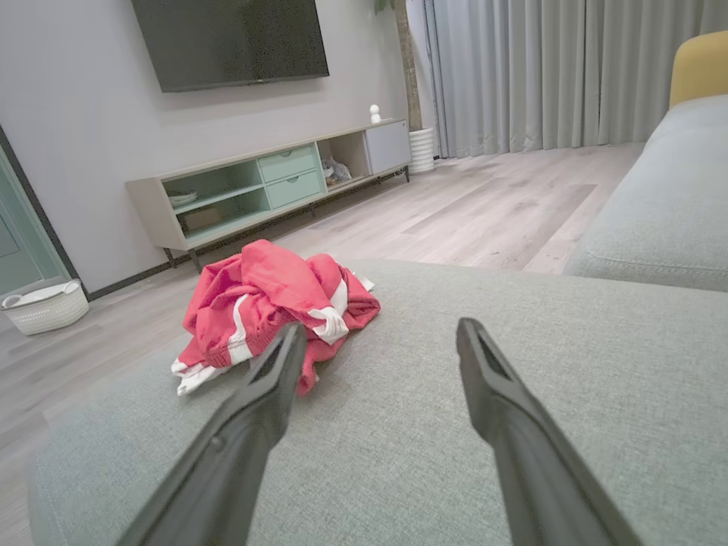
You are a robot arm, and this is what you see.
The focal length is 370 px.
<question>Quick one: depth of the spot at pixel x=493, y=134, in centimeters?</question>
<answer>Approximately 363.6 centimeters.</answer>
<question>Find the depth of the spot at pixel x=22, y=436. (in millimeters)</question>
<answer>Approximately 1002 millimeters.</answer>
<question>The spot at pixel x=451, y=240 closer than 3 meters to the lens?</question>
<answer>Yep.</answer>
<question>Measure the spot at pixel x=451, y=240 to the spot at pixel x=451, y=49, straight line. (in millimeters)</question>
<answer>Approximately 2741 millimeters.</answer>
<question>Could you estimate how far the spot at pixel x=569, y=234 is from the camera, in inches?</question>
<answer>Approximately 57.7 inches.</answer>
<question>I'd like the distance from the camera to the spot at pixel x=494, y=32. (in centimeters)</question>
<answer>Approximately 331.4 centimeters.</answer>
